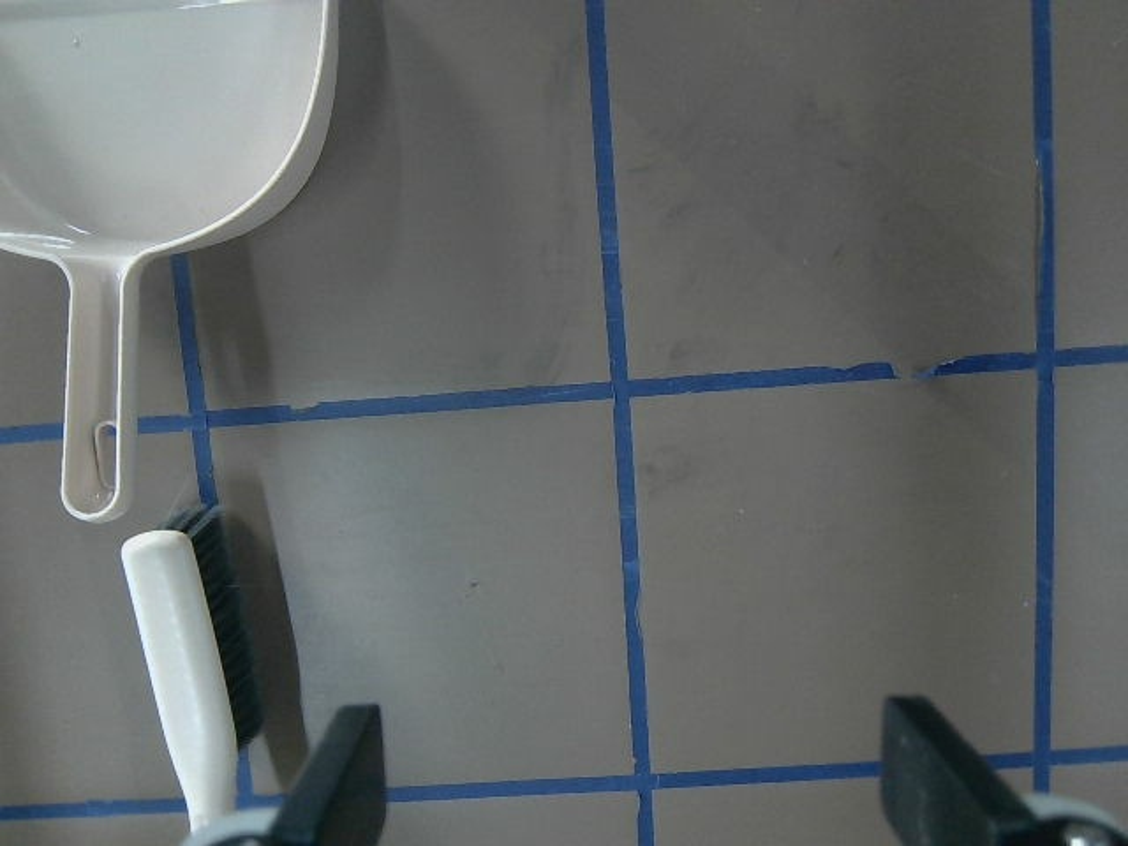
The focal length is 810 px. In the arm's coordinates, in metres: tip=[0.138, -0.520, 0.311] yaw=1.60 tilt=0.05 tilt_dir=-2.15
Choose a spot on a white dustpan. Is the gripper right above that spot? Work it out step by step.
White dustpan: at (159, 106)
Where the gripper would land: (611, 487)
Error right in the picture ≈ -0.247 m
Error up in the picture ≈ 0.216 m
Picture right, in the arm's axes = (cos(yaw), sin(yaw)) = (cos(1.60), sin(1.60)) = (-0.029, 1.000)
Picture up, in the arm's axes = (-sin(yaw), cos(yaw)) = (-1.000, -0.029)
Move = error right × picture right + error up × picture up = -0.247 × (-0.029, 1.000) + 0.216 × (-1.000, -0.029) = (-0.209, -0.253) m
Goal = tip + move = (0.138, -0.520) + (-0.209, -0.253) = (-0.071, -0.773) m
Length of the move = √((-0.209)² + (-0.253)²) = 0.328 m
Lined up (within 0.02 m)? 0.328 ≥ 0.02, so no
